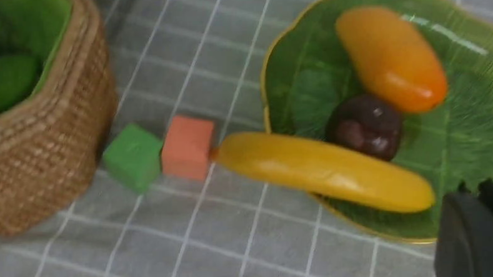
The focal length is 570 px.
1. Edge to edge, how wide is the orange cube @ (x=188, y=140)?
about 1.5 inches
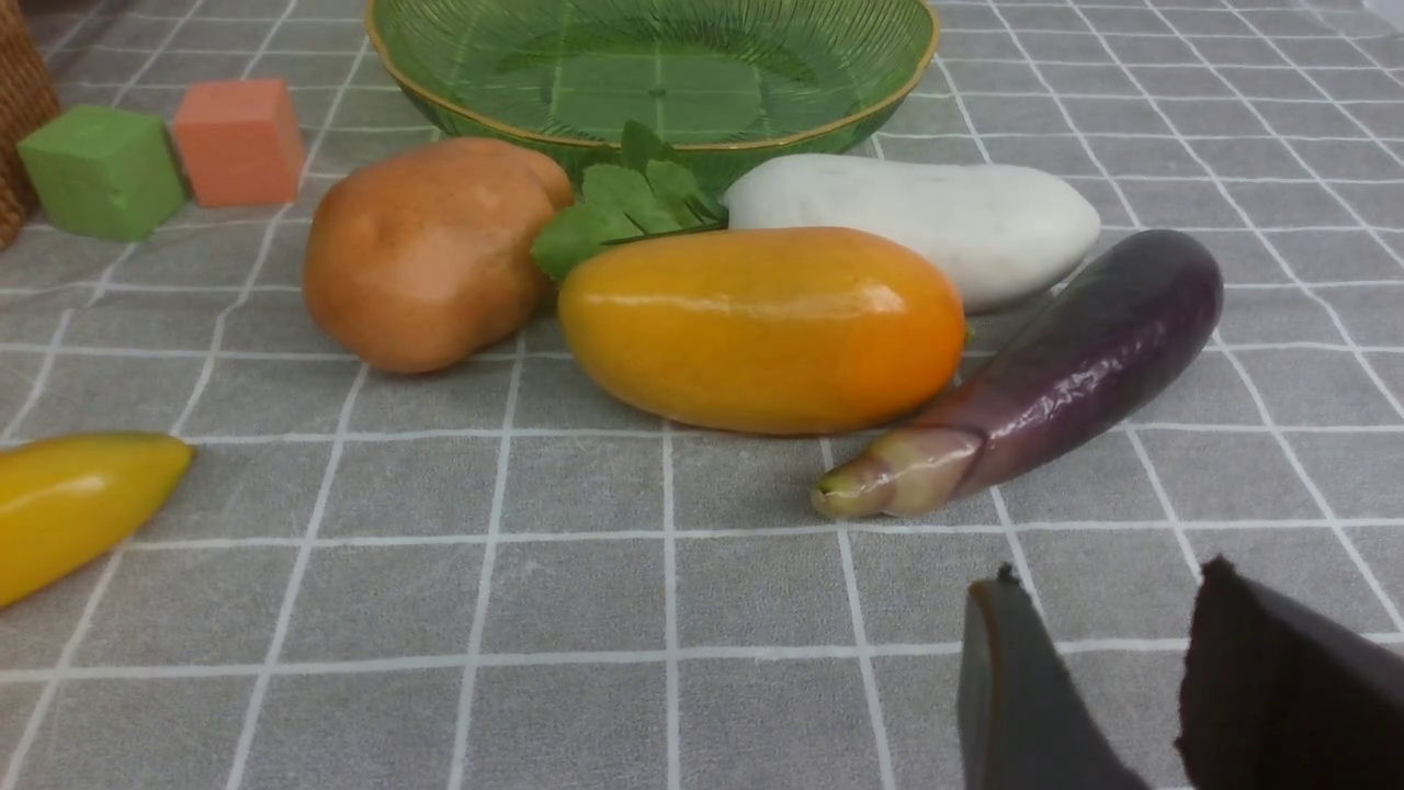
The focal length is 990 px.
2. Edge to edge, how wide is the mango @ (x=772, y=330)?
about 2.3 inches
